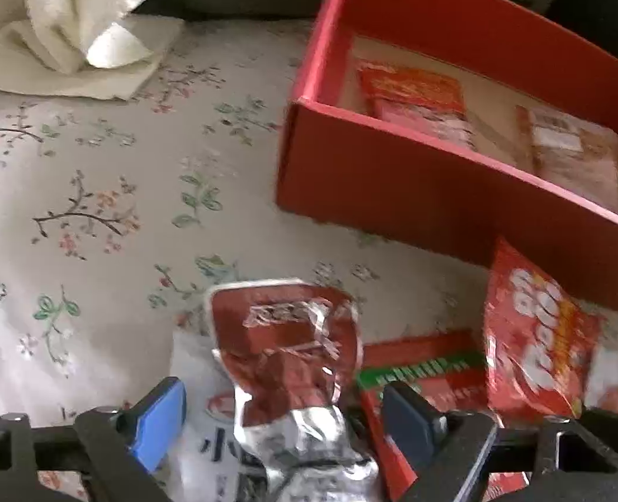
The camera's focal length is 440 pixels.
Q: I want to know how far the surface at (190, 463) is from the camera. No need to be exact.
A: about 0.14m
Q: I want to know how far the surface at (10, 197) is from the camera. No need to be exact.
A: about 0.19m
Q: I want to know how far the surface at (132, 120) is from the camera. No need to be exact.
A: about 0.23m
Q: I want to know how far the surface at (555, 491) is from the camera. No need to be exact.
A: about 0.06m
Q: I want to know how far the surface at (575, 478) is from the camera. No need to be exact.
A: about 0.06m
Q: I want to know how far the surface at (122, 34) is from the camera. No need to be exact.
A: about 0.24m
